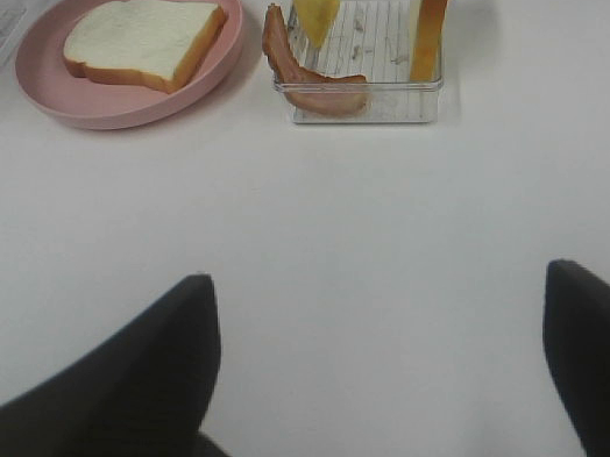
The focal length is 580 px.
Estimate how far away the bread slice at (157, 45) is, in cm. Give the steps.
Real span ~ 12.7 cm
Endpoints: (66, 40), (208, 48)
Span in the image = sqrt((208 - 66)**2 + (48 - 40)**2) = 142 px
Distance = focal length * real span / span in the image = 580 * 12.7 / 142 = 51.9 cm
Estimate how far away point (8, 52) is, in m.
0.559
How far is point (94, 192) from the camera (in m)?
0.447
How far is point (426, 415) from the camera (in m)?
0.330
